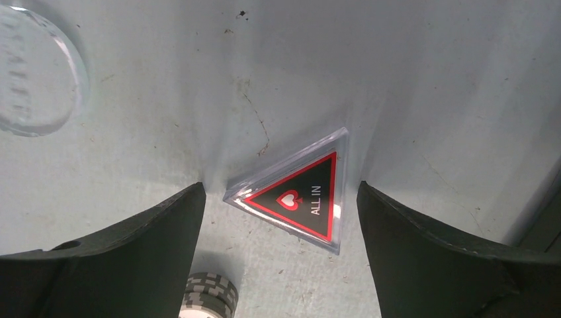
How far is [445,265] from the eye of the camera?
70mm

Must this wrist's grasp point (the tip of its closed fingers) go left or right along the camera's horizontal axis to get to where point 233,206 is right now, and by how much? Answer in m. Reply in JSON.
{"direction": "left", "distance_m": 0.026}

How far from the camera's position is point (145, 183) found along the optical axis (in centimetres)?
15.5

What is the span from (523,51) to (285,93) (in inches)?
4.28

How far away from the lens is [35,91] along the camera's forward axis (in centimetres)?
13.1

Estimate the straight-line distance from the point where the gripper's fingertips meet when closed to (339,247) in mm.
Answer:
51

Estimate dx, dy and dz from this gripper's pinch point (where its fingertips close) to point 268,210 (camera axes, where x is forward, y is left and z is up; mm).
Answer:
(3, 6, -10)

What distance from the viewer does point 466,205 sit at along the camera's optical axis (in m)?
0.157

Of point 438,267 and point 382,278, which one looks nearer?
point 438,267

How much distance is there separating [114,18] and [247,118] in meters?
0.073

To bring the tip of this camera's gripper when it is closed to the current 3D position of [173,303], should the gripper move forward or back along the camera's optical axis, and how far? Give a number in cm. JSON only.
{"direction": "back", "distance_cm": 4.2}

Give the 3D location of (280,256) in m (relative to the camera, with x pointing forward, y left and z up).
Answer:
(0.173, 0.001, -0.059)

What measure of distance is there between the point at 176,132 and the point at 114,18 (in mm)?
56

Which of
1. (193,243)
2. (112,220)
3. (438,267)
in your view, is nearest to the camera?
(438,267)

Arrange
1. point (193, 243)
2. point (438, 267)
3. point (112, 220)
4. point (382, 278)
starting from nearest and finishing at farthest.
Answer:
1. point (438, 267)
2. point (382, 278)
3. point (193, 243)
4. point (112, 220)

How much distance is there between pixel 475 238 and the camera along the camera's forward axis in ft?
0.268

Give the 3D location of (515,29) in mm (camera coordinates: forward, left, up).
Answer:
(123, -102, 57)

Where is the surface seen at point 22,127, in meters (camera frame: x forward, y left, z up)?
(0.139, 0.128, 0.015)

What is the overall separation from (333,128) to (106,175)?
4.89 inches

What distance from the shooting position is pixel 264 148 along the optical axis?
0.146m

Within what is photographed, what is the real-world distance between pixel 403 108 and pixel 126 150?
0.467 ft

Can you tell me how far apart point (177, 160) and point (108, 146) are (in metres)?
0.036

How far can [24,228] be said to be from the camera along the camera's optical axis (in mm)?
168

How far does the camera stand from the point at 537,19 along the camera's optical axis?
0.400 ft

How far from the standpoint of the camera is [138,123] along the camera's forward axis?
0.467 feet

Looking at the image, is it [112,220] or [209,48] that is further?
[112,220]
